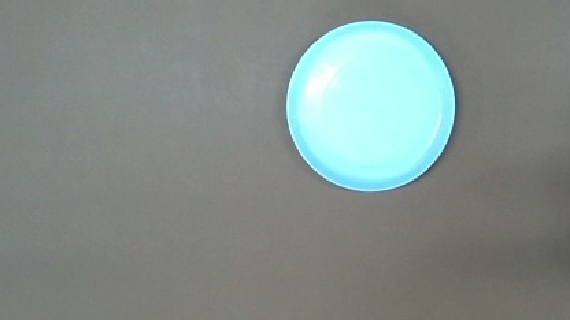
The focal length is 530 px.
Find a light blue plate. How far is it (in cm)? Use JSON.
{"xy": [370, 90], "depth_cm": 58.6}
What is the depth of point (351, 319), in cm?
64.7
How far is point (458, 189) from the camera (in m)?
0.611
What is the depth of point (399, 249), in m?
0.628
